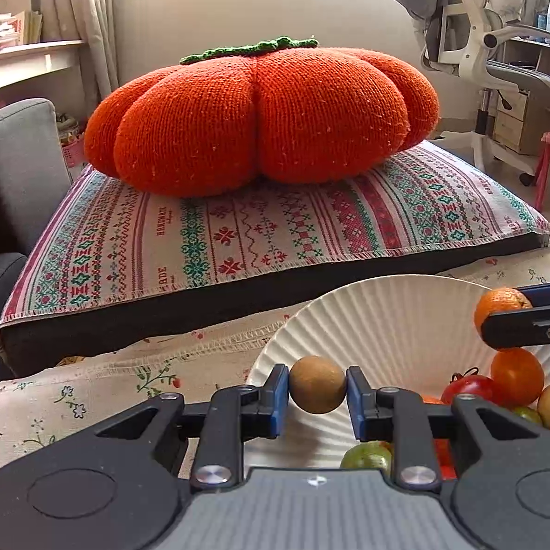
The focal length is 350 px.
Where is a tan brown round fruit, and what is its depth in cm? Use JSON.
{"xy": [317, 383], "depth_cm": 14.2}
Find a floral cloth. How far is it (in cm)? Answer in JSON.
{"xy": [94, 388], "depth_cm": 18.4}
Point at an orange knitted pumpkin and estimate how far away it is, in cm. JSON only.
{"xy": [286, 110], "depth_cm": 20.9}
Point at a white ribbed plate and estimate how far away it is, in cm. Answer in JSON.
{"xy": [408, 329], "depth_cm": 21.6}
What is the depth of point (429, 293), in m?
0.225
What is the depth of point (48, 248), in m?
0.240
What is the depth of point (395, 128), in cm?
23.3
